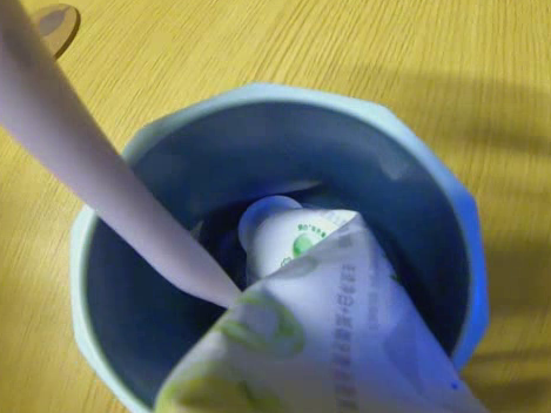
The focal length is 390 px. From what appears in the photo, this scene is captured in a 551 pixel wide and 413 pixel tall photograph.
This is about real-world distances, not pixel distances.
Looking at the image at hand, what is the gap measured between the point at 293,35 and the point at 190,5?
76mm

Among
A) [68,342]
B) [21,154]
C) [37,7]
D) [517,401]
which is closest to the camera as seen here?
[517,401]

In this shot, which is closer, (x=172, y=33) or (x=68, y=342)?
(x=68, y=342)

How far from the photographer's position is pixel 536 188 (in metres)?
0.159

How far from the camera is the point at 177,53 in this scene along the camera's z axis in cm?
19.8

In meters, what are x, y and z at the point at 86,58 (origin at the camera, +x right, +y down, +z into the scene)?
(-0.124, -0.110, 0.206)

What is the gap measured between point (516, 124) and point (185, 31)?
20.0cm

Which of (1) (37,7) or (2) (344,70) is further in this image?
(1) (37,7)

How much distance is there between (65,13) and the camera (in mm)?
218

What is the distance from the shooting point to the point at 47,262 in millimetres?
177

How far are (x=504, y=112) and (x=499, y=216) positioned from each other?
6.6 cm

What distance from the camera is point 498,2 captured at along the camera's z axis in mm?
188

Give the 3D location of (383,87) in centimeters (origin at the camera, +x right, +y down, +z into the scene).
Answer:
(5.5, -7.0, 18.0)

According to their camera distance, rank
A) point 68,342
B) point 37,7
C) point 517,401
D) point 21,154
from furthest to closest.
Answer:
point 37,7, point 21,154, point 68,342, point 517,401

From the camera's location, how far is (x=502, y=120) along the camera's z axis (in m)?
0.169

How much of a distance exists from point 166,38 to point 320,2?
9.7cm

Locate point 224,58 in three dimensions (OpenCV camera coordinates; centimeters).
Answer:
(-2.8, -9.4, 19.4)

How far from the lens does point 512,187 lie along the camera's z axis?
0.528 ft

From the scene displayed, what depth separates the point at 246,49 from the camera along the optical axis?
19.4cm

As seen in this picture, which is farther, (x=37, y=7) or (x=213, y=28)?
(x=37, y=7)

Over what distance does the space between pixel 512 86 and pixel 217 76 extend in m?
0.166

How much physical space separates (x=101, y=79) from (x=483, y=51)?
229 millimetres

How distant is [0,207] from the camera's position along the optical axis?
189 mm
